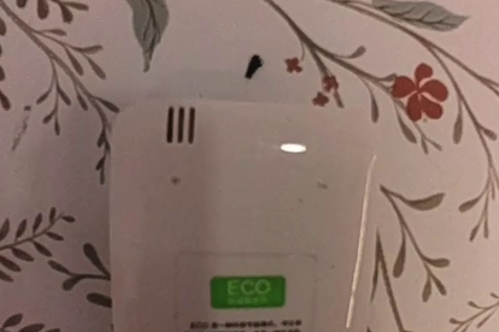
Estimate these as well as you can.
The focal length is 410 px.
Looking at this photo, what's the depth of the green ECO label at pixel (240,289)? Its depth is about 3.1 in.
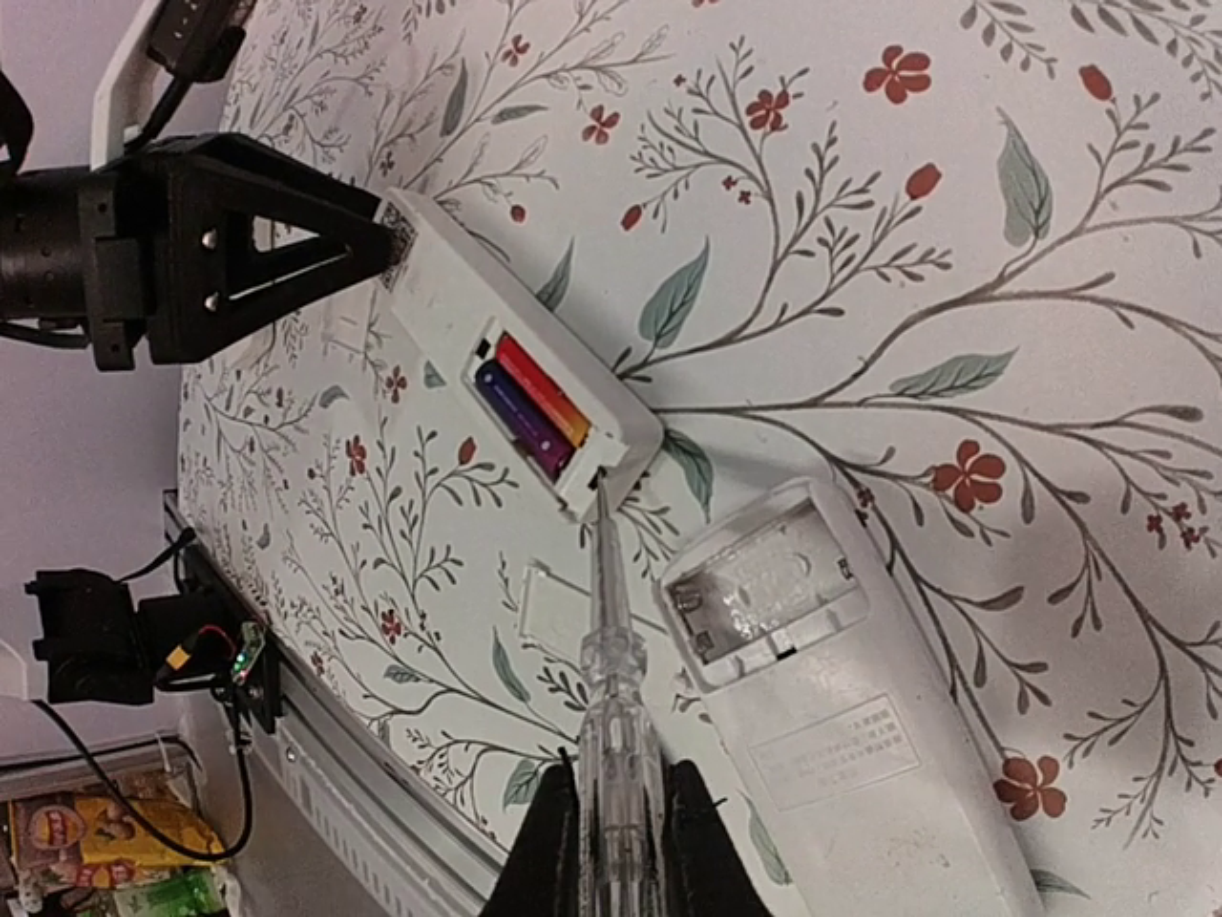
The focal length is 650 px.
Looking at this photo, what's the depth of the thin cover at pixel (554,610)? Its depth is about 7.9 in.
